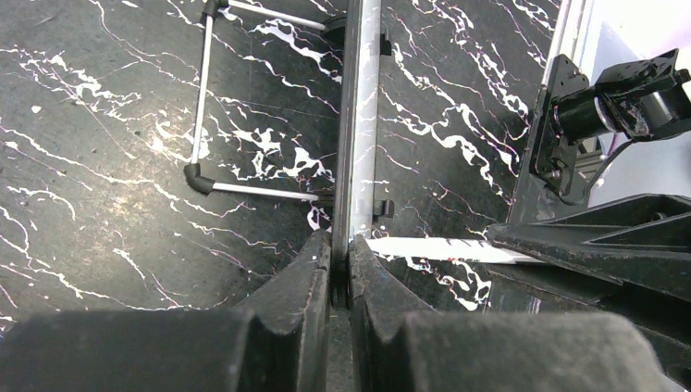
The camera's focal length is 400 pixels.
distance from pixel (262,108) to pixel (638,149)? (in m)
Roughly 0.608 m in a straight line.
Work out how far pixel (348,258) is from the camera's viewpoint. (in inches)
4.7 in.
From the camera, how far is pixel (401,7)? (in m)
Depth: 0.424 m.
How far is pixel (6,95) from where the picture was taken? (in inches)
Estimated at 9.7 in.
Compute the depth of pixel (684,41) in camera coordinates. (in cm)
I'd estimate 66.6 cm.
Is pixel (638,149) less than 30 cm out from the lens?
no
